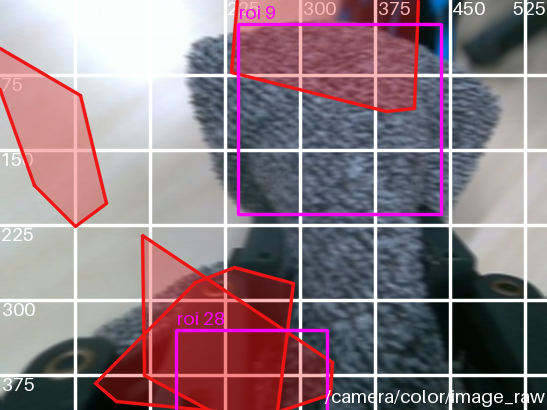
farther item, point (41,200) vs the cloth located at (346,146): point (41,200)
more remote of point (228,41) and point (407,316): point (228,41)
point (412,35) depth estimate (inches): 7.3
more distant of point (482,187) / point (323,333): point (482,187)
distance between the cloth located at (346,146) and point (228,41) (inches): 1.6
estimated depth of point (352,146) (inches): 3.1
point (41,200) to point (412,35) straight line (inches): 7.8
